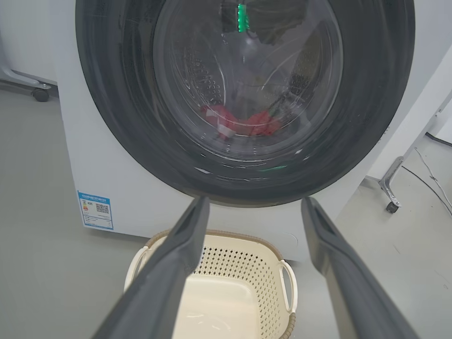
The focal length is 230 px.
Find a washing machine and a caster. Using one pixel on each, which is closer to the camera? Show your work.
Washing machine: pixel (231, 95), depth: about 42.8 cm
Caster: pixel (392, 207), depth: about 106.7 cm
Depths: 42.8 < 106.7
Closer to the camera: washing machine
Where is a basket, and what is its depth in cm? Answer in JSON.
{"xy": [235, 305], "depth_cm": 48.9}
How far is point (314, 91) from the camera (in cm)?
39.4
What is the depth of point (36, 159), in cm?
63.7
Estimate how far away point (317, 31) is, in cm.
33.9
